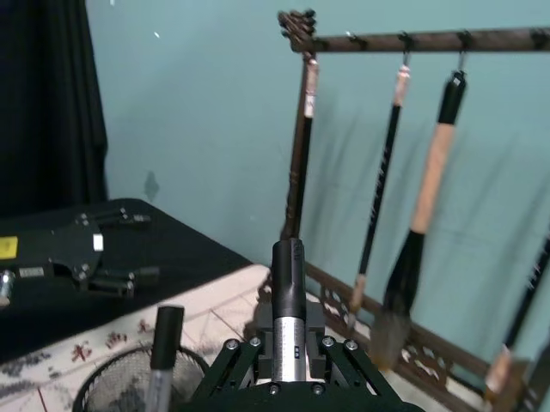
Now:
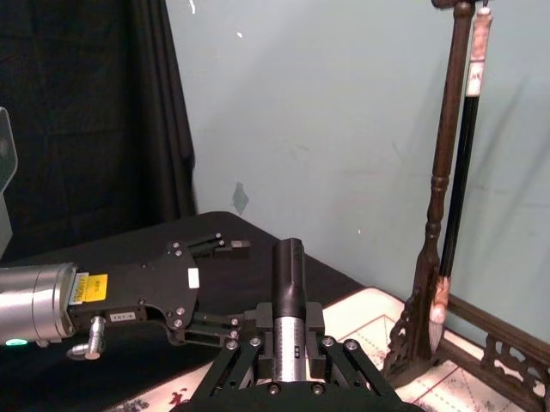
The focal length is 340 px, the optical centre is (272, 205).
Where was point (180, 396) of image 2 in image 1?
[81, 348]
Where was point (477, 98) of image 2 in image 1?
[311, 119]
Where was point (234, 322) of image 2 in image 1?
[131, 276]
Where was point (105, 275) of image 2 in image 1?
[15, 238]
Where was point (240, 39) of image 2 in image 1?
[156, 38]
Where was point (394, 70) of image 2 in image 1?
[280, 88]
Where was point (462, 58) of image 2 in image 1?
[305, 90]
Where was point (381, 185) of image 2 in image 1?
[269, 179]
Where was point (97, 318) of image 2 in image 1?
[7, 271]
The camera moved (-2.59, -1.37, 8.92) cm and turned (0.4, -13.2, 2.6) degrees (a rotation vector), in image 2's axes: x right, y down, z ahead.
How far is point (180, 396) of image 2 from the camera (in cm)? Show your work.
In image 1: (81, 348)
Lens distortion: small
Without the rotation = (81, 348) rotated by (-0.4, 13.2, -2.6) degrees = (179, 344)
Parallax in y = 344 − 396 = -52 px
Pixels from centre = 344 − 205 = 139 px
Depth = (focal length × move down − pixels from centre × move ahead) ÷ parallax = (340 × (-1.37) − 139 × 8.92) ÷ (-52) = (-465.8 − 1239.88) ÷ (-52) = -1705.68 ÷ (-52) = 32.8 cm
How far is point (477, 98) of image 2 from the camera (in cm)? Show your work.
In image 1: (311, 119)
Lens distortion: small
Without the rotation = (311, 119) rotated by (-0.4, 13.2, -2.6) degrees = (390, 113)
Parallax in x = 390 − 477 = -87 px
Pixels from centre = 390 − 272 = 118 px
Depth = (focal length × move right − pixels from centre × move ahead) ÷ parallax = (340 × (-2.59) − 118 × 8.92) ÷ (-87) = (-880.6 − 1052.56) ÷ (-87) = -1933.16 ÷ (-87) = 22.2 cm
